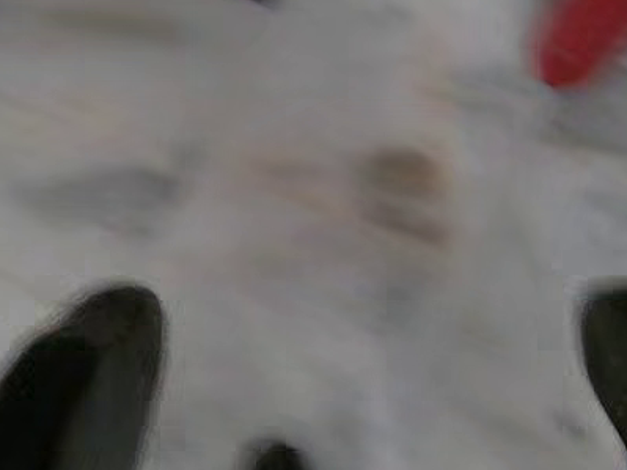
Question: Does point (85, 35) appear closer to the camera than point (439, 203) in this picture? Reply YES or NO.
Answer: NO

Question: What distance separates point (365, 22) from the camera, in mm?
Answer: 765 mm

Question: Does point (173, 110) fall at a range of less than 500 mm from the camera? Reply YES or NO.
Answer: NO

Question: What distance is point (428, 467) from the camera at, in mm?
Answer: 589 mm

